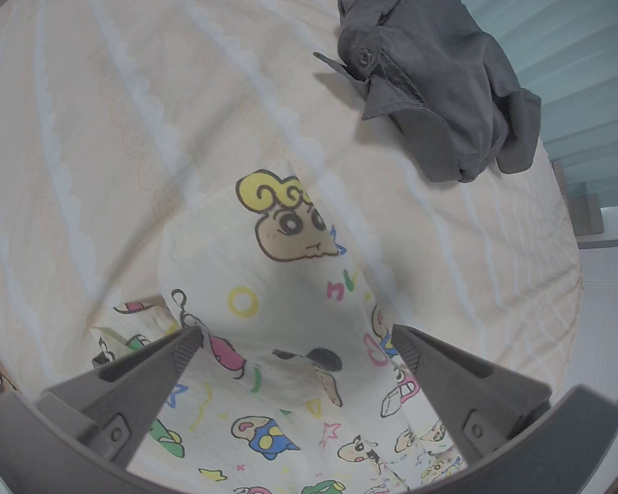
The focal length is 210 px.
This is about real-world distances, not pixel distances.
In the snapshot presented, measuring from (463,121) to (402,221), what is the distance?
0.289 ft

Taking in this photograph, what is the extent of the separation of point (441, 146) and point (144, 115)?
8.06 inches

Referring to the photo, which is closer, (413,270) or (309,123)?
(309,123)

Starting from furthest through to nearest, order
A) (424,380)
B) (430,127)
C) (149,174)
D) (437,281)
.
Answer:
1. (437,281)
2. (430,127)
3. (149,174)
4. (424,380)

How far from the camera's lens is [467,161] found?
0.123 meters

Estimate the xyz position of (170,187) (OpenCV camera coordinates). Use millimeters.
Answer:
(-80, -34, 100)

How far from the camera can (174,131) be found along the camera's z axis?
99 mm

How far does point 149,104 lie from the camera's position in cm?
9.2

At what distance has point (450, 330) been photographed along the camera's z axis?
0.182 metres

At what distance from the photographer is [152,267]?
97mm

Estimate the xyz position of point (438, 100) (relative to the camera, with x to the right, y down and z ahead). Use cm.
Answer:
(8.8, -9.4, 10.3)

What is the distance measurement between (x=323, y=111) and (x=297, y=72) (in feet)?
0.134

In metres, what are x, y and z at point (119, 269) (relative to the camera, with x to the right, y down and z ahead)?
(-0.107, 0.015, 0.089)

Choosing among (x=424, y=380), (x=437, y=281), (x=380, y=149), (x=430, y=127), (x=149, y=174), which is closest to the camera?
(x=424, y=380)

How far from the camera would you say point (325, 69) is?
0.135 meters

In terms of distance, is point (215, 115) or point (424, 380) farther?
point (215, 115)

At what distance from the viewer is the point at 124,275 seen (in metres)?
0.090

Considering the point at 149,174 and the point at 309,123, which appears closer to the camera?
the point at 149,174

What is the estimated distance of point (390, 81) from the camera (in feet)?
0.343

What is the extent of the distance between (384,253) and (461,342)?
0.522ft

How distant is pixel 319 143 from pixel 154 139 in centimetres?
10.9

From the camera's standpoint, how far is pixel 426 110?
0.098 meters

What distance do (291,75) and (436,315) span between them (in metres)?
0.241
